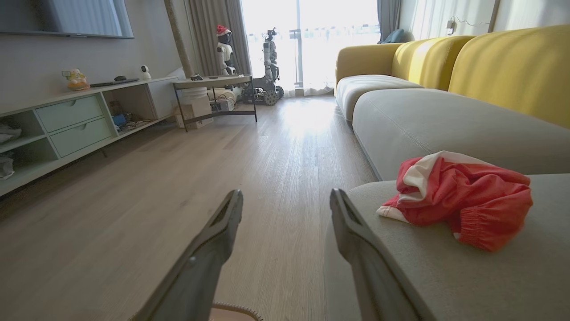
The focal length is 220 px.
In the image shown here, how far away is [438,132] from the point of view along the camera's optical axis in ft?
2.260

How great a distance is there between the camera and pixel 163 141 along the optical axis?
2051mm

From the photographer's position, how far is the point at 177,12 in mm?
3029

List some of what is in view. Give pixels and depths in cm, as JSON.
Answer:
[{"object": "small table", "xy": [213, 84], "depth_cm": 201.1}, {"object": "low cabinet", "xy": [66, 125], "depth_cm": 131.5}]

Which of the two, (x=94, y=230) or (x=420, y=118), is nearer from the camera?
(x=420, y=118)

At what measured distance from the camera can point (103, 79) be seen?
1.898m

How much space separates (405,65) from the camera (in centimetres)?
208.9

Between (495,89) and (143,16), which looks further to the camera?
(143,16)

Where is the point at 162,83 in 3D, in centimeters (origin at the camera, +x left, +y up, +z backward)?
(116.0, 74.2, -210.1)

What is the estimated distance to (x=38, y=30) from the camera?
1368 millimetres

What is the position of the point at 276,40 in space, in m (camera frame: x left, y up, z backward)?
(0.117, 1.906, -3.490)

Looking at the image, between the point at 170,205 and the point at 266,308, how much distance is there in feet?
2.397

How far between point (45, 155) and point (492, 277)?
76.75 inches

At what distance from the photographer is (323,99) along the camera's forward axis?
132.47 inches

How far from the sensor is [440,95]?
111.4 centimetres

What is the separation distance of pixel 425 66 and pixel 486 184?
1805 mm

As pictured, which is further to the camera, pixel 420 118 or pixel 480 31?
pixel 480 31

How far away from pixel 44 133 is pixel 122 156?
0.591 m
